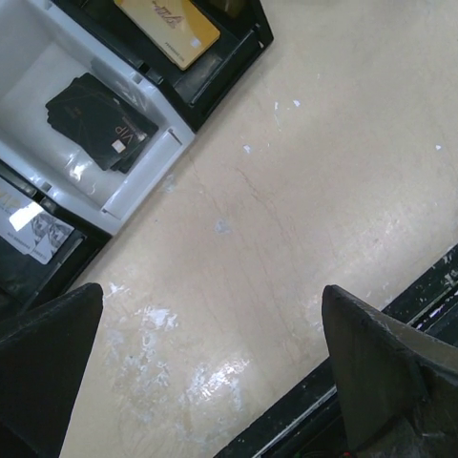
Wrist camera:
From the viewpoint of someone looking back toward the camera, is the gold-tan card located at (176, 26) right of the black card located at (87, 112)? No.
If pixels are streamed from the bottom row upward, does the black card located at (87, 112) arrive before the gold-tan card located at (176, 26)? Yes.
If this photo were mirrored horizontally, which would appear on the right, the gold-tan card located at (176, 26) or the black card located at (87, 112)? The black card.
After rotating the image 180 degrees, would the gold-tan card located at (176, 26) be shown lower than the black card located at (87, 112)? Yes.
